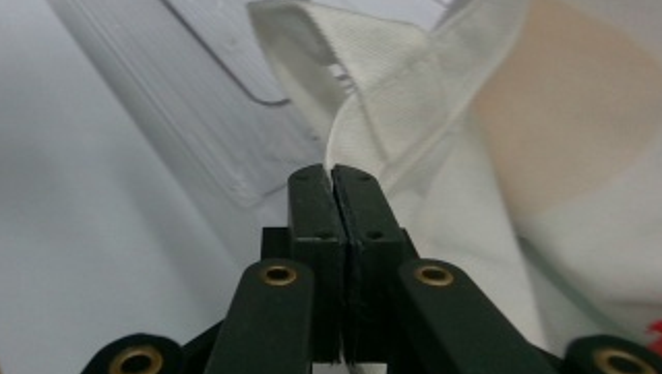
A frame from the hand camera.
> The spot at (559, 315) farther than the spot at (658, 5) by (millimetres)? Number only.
57
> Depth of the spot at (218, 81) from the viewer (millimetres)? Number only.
297
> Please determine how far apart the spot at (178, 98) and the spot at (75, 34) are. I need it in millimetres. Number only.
93
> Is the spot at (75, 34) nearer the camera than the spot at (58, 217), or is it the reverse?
spot at (58, 217)
